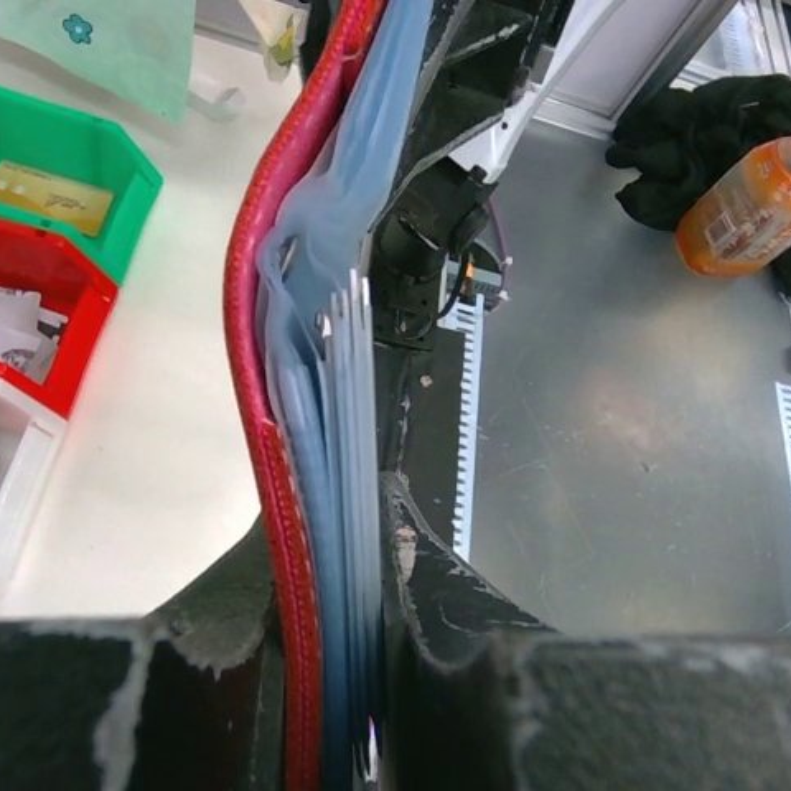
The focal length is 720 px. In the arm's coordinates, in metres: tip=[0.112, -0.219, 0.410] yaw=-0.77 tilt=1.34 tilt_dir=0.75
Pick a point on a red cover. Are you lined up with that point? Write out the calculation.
Red cover: at (308, 122)
Where the gripper would land if lowered vertically: (223, 667)
Error right in the picture ≈ -0.021 m, ignoring height (the point only appears right of the landing spot because of the viewpoint)
Error up in the picture ≈ 0.020 m
Picture right, in the arm's axes = (cos(yaw), sin(yaw)) = (cos(-0.77), sin(-0.77)) = (0.718, -0.696)
Picture up, in the arm's axes = (-sin(yaw), cos(yaw)) = (0.696, 0.718)
Move = error right × picture right + error up × picture up = -0.021 × (0.718, -0.696) + 0.020 × (0.696, 0.718) = (-0.001, 0.029) m
Goal = tip + move = (0.112, -0.219) + (-0.001, 0.029) = (0.111, -0.190) m
Distance to move = √((-0.001)² + 0.029²) = 0.029 m
Lined up (within 0.02 m)? 0.029 ≥ 0.02, so no
